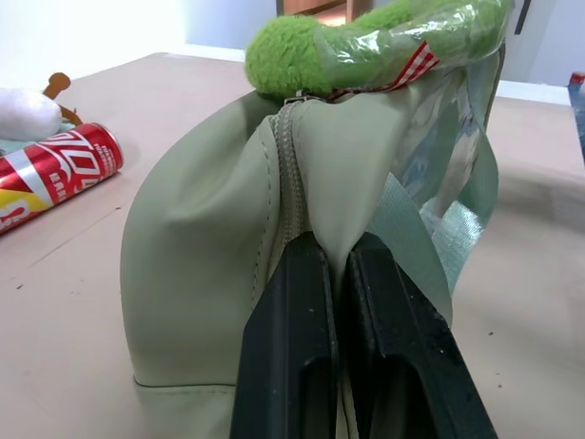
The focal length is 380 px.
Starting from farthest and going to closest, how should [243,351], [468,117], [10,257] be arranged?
[10,257], [468,117], [243,351]

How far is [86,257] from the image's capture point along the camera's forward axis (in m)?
0.293

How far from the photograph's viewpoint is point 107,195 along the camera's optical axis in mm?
361

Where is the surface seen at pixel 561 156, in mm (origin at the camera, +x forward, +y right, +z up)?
(400, 292, 69)

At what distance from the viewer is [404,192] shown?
0.372ft

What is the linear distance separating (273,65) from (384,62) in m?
0.031

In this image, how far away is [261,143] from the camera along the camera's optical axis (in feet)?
0.336

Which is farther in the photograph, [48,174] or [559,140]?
[559,140]

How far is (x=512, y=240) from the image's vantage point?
11.63 inches

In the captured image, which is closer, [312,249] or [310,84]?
[312,249]

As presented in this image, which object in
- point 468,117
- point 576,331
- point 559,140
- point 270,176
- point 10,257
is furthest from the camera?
point 559,140

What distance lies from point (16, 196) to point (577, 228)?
0.461m

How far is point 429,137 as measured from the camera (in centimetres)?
14.5

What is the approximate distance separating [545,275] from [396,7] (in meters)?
0.236

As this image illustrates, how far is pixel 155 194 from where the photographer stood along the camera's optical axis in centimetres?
10.5

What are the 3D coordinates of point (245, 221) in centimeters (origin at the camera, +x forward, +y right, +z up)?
(10.0, -1.2, -0.1)

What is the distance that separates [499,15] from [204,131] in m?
0.097

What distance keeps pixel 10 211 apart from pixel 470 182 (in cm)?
33.9

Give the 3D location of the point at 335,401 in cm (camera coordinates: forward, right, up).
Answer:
(6.1, 0.7, -3.0)

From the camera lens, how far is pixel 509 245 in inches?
11.47

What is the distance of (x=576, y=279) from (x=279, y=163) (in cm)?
26.6

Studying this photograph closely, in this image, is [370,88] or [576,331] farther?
[576,331]

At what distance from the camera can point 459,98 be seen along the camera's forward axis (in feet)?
0.490
